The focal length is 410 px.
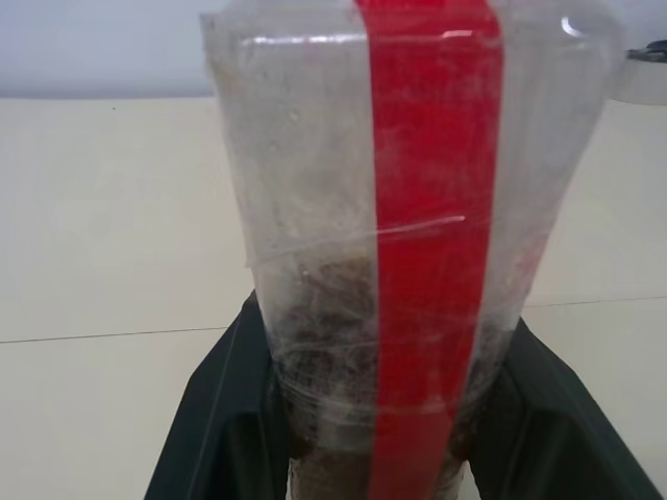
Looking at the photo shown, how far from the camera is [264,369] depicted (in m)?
0.06

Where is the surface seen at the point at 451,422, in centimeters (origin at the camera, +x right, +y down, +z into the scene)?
(1.8, 2.6, 6.3)

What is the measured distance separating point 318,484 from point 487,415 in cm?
3.1

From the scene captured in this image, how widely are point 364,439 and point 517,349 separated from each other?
0.03 m

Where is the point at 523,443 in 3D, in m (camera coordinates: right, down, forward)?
(0.028, 0.028, 0.060)

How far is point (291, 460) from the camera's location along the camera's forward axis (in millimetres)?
71

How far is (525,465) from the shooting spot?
0.06 metres

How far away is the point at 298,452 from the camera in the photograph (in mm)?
69

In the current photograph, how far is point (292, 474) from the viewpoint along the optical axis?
0.07 m

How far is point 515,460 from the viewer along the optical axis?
0.06m

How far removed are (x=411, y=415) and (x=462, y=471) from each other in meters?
0.02

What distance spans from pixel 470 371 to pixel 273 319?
3.1cm

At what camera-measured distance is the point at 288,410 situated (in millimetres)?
66

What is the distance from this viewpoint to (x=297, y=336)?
61 mm

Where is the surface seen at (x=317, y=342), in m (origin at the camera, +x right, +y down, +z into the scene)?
(-0.003, 0.013, 0.059)

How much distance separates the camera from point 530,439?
6.0 cm

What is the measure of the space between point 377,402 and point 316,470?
2.0cm
